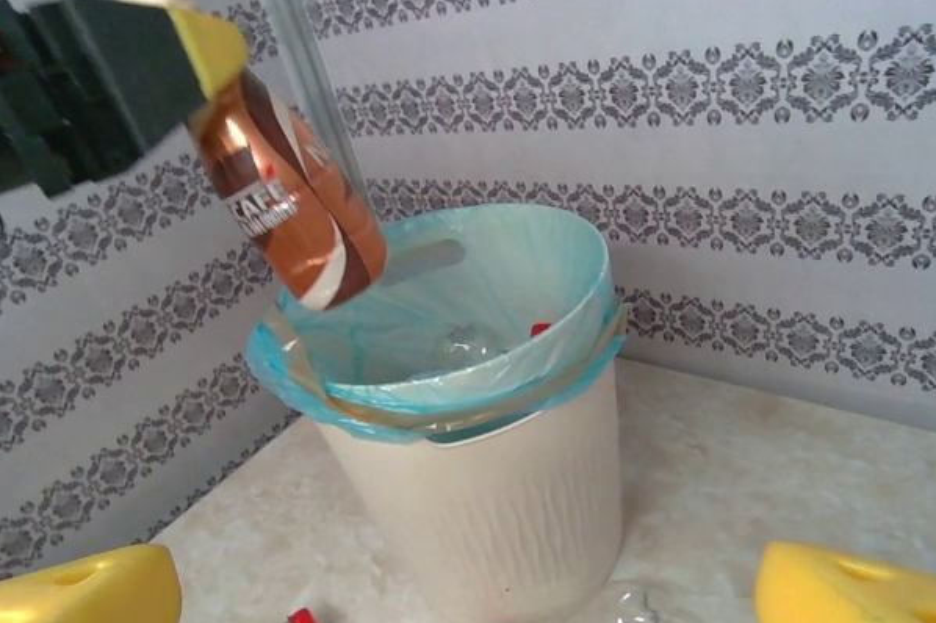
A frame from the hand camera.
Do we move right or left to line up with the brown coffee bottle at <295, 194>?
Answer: Left
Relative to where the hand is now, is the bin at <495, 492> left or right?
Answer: Right
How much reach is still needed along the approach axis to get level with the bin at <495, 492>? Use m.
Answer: 0.268 m
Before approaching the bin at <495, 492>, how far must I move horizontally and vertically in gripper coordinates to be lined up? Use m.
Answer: Right: 0.022 m, then down: 0.205 m
